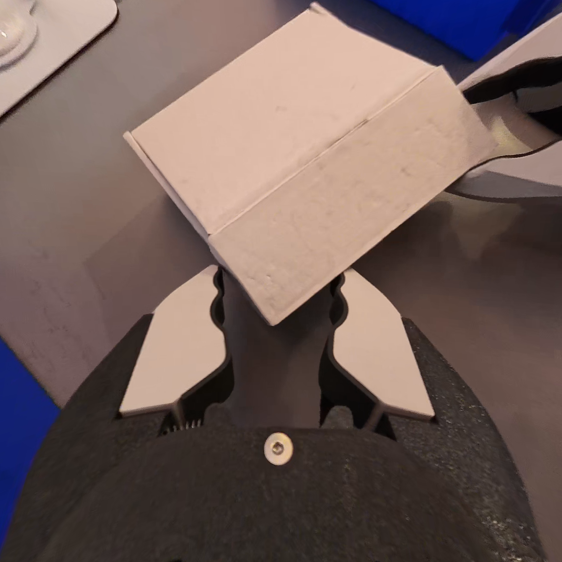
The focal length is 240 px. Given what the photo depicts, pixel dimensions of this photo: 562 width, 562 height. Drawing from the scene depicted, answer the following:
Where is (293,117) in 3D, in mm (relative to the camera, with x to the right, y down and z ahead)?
(7, -90, 131)

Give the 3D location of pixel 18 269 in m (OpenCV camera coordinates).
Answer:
(-0.214, -0.010, 0.194)

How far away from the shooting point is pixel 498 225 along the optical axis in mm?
169

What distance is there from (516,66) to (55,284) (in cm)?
31.7

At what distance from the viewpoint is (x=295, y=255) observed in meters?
0.114

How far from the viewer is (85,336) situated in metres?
0.176

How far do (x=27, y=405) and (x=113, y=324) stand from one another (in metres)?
0.063

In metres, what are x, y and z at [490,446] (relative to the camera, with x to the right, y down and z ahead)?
(0.048, 0.037, 0.054)

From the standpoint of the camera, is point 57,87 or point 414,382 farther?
point 57,87

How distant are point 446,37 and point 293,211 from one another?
9.43 inches

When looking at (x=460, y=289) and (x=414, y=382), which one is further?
(x=460, y=289)

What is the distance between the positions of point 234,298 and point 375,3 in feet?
1.014

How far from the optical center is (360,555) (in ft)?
0.122

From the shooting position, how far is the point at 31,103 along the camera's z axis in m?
0.238

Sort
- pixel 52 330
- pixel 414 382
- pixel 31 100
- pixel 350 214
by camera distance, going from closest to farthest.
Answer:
pixel 414 382
pixel 350 214
pixel 52 330
pixel 31 100

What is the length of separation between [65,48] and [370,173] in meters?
0.351

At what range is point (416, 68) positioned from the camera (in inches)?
4.97

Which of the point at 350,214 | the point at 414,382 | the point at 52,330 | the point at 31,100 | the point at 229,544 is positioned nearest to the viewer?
the point at 229,544

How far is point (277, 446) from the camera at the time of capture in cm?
5.1

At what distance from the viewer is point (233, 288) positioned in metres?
0.175

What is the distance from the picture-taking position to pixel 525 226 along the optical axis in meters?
0.167

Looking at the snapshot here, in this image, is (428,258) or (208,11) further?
(208,11)

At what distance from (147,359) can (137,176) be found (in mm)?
196
